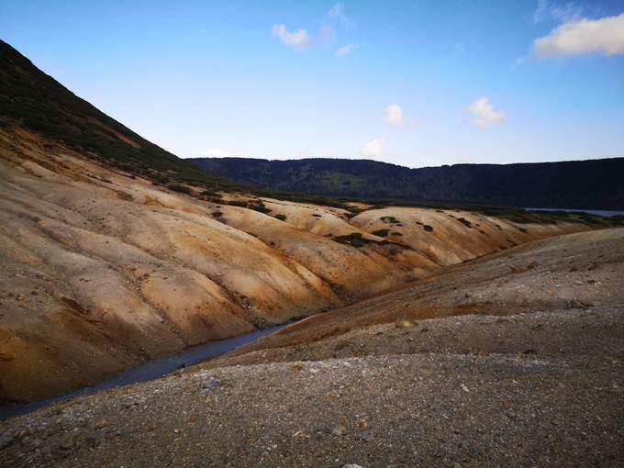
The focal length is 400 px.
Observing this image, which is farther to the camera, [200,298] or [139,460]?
[200,298]

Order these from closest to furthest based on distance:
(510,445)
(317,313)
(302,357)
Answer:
(510,445) < (302,357) < (317,313)

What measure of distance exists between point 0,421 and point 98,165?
203 ft

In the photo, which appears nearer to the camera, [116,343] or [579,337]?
[579,337]

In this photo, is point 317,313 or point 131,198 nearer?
point 317,313

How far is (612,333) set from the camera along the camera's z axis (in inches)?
600

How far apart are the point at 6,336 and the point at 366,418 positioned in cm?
2128

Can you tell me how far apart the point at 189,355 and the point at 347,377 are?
57.1ft

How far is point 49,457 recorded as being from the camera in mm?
9984

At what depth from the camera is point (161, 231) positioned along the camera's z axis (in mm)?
42062

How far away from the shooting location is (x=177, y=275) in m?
34.7

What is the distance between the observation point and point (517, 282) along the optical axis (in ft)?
80.9

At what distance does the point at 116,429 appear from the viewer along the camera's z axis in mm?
11180

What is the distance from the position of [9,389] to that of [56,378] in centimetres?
208

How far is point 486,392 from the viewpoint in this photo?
37.1 ft

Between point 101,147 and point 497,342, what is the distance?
8374 centimetres

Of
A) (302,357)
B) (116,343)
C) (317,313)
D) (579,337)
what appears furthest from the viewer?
(317,313)

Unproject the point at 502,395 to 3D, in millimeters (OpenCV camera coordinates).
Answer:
(5300, 4508, 11055)

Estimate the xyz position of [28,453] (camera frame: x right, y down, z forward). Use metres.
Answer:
(-7.39, 5.74, 10.38)

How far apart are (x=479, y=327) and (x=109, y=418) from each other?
14755 millimetres

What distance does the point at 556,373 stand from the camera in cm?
1209

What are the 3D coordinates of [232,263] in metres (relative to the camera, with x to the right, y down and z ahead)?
(-8.15, 3.06, 40.78)

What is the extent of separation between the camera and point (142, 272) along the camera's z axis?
109ft
